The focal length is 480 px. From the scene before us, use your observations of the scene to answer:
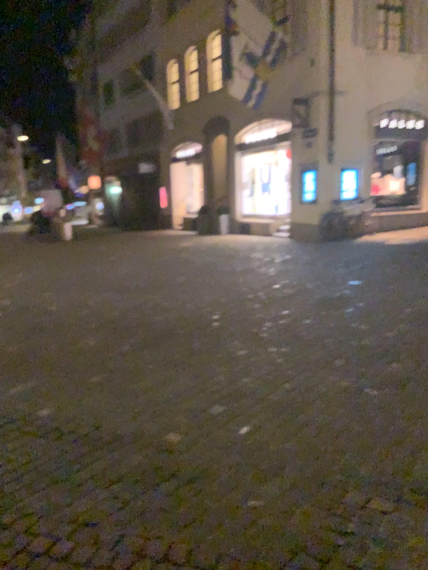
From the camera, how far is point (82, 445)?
9.72 ft

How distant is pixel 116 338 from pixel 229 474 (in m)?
2.66

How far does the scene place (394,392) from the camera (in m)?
3.52

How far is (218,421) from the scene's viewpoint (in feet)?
10.5

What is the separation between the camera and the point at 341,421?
3.13m

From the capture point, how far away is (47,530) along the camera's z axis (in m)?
2.23

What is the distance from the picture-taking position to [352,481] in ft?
8.21

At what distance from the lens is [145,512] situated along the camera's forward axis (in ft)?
7.60

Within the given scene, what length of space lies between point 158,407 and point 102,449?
60 cm

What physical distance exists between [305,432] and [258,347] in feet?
5.18

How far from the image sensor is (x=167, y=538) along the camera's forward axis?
84.0 inches

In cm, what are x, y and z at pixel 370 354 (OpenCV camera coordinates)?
(139, 67, 428)

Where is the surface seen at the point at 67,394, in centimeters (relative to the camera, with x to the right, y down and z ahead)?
(-113, 89, 372)

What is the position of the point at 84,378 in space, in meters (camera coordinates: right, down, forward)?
(-1.07, 0.83, 4.00)

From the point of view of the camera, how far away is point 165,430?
311 centimetres

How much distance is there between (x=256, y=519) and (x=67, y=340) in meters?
3.27

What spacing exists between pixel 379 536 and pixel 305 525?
316mm
